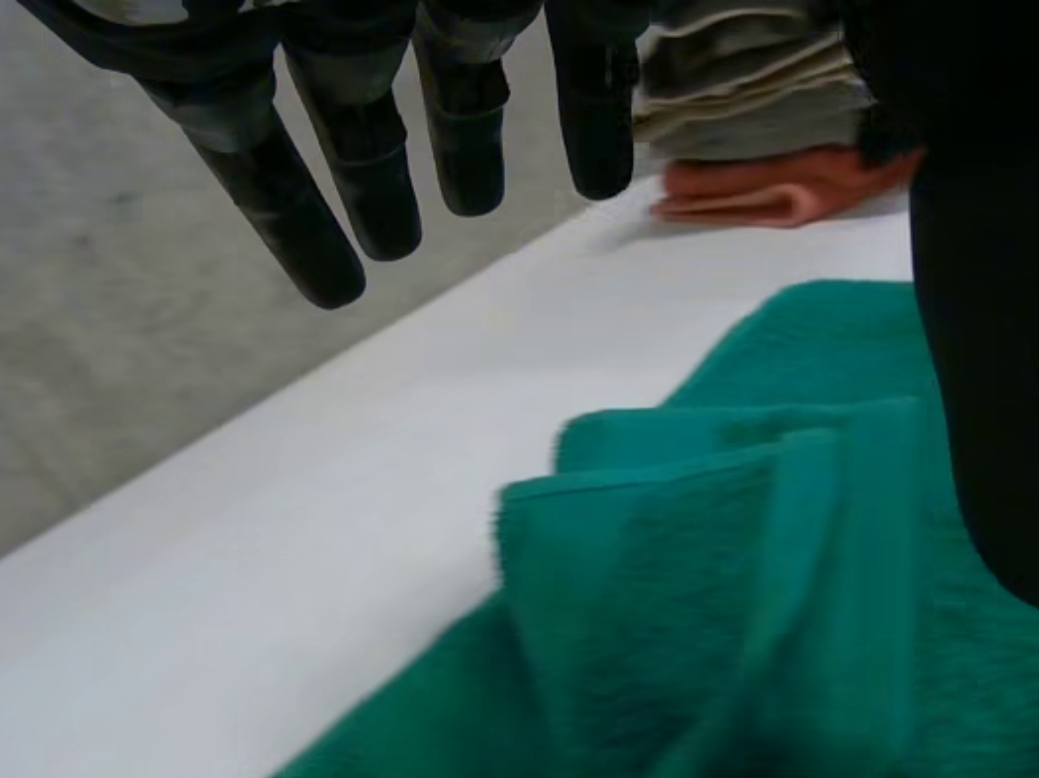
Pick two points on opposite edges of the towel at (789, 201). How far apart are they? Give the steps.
Real span ≈ 4.9 cm
Edge pixels: (784, 157), (792, 226)
Apparent span = √((792 - 784)² + (226 - 157)²) = 69 px
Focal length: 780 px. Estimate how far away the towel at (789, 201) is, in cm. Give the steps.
Depth = focal length × real span / apparent span = 780 × 4.9 / 69 = 55.4 cm
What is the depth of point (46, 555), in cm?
47.7
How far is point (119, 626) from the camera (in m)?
0.37
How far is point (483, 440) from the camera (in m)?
0.41
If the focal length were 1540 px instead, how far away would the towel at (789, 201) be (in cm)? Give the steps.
Depth = focal length × real span / apparent span = 1540 × 4.9 / 69 = 109.4 cm
